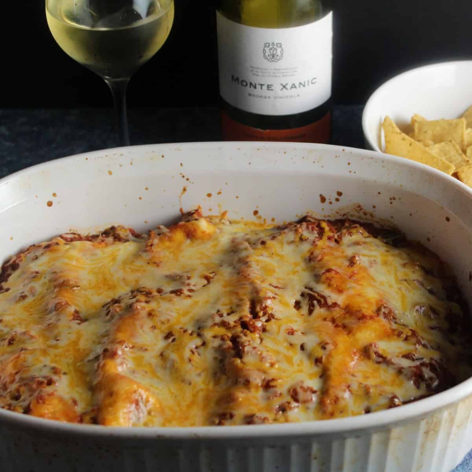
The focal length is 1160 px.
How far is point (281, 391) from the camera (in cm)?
59.7
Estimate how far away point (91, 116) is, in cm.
93.6
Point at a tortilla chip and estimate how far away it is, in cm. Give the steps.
Pixel: (411, 148)
Edge pixels: (382, 127), (451, 173)
Size in pixels = √((451 − 382)² + (173 − 127)²) = 83 px
Actual size ≈ 5.5 cm
Distance from the camera = focal length × actual size / size in pixels = 1160 × 5.5 / 83 = 76.9 cm
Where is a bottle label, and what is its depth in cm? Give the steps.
Pixel: (275, 66)
Edge pixels: (218, 64), (330, 68)
Size in pixels = √((330 − 218)² + (68 − 64)²) = 112 px
Actual size ≈ 7.5 cm
Distance from the camera = focal length × actual size / size in pixels = 1160 × 7.5 / 112 = 77.7 cm
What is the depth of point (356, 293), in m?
0.65
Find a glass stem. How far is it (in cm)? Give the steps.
Pixel: (120, 107)
Edge pixels: (116, 78), (125, 145)
Size in pixels = √((125 − 116)² + (145 − 78)²) = 68 px
Actual size ≈ 4.7 cm
Distance from the camera = focal length × actual size / size in pixels = 1160 × 4.7 / 68 = 80.2 cm
